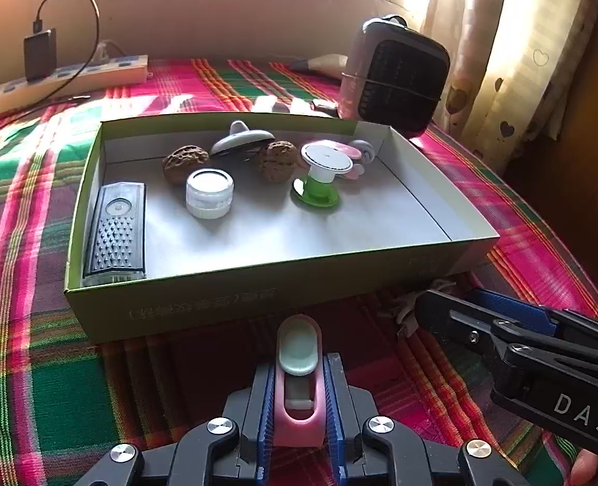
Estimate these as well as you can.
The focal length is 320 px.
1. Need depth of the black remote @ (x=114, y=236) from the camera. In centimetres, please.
12.2cm
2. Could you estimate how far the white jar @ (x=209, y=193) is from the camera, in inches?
6.6in
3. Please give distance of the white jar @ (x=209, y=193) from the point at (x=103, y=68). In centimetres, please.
30.4cm
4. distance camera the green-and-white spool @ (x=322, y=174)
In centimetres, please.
20.0cm
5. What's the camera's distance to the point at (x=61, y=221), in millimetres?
152mm
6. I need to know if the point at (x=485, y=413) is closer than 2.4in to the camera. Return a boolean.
false
